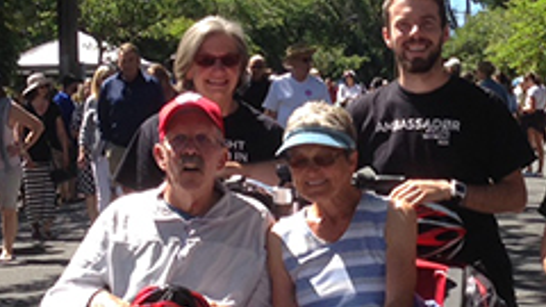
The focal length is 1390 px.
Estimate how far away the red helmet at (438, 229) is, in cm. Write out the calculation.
Endpoints: (440, 204), (440, 263)
Physical size ~ 19.8 cm
Size in the image = 263 - 204 = 59 px
Depth = focal length * physical size / size in the image = 1390 * 19.8 / 59 = 466.5 cm
